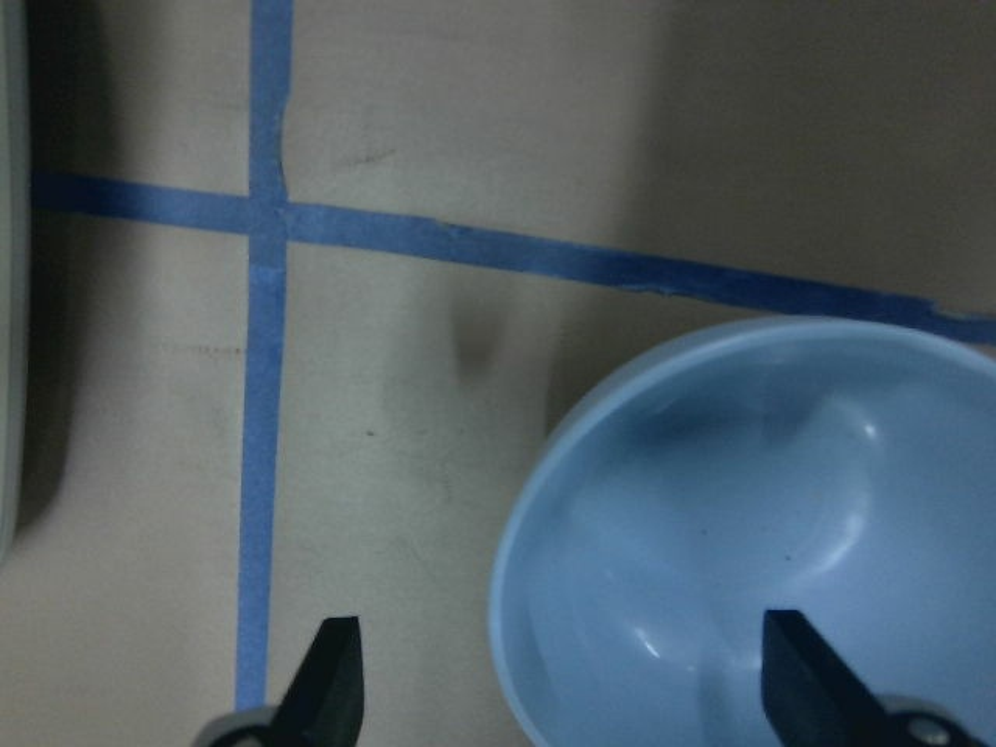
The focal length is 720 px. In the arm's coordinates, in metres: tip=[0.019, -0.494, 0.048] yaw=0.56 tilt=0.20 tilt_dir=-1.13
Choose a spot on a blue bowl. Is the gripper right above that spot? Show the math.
Blue bowl: pixel (769, 462)
Spot straight below the gripper: (553, 565)
Error right in the image: about 0.061 m
Error up in the image: about 0.018 m
Image right, in the arm's axes = (cos(yaw), sin(yaw)) = (cos(0.56), sin(0.56)) = (0.847, 0.531)
Image up, in the arm's axes = (-sin(yaw), cos(yaw)) = (-0.531, 0.847)
Move = error right * image right + error up * image up = 0.061 * (0.847, 0.531) + 0.018 * (-0.531, 0.847) = (0.042, 0.048) m
New position = tip + move = (0.019, -0.494) + (0.042, 0.048) = (0.061, -0.446) m
Distance to move = sqrt(0.042^2 + 0.048^2) = 0.064 m
Lined up (within 0.02 m)? 0.064 >= 0.02, so no
